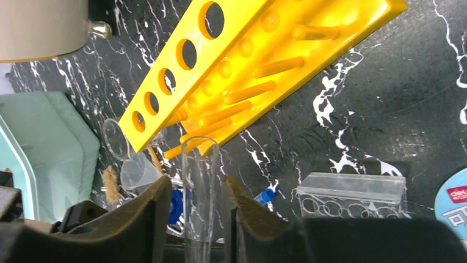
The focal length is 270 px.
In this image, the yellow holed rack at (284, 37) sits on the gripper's right.
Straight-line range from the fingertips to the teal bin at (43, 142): 42.0 centimetres.
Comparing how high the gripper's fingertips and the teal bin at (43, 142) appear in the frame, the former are lower.
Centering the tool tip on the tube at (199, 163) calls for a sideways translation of 0.3 centimetres to the right.
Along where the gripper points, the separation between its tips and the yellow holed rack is 12.5 centimetres.
